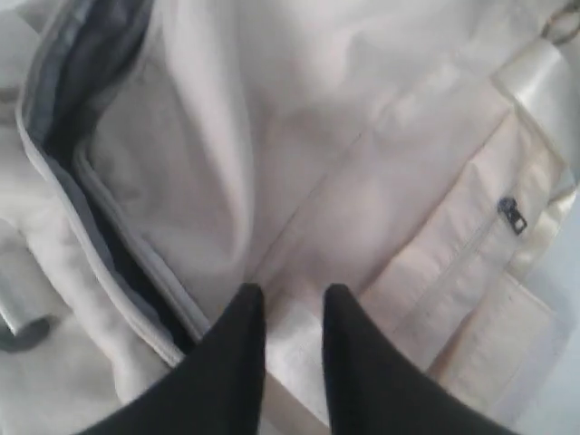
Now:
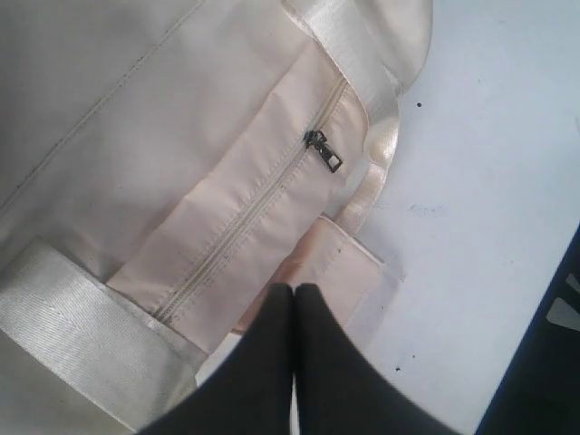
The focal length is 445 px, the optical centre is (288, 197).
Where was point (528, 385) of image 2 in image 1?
out of view
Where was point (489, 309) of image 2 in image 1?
out of view
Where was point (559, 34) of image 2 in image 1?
out of view
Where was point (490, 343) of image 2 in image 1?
out of view
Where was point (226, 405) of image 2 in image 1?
on the gripper
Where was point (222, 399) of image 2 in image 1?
on the gripper
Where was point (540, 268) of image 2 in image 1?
out of view
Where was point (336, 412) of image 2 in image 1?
on the gripper
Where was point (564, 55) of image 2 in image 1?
out of view
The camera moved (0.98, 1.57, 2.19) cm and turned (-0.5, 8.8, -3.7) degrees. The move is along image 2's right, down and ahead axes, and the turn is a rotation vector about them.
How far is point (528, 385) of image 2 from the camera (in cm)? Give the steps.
Match in image 1: out of view, so can't triangulate
Estimated depth ≈ 35.6 cm
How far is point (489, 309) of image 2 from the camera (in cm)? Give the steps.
Match in image 1: out of view, so can't triangulate
Estimated depth ≈ 36.6 cm
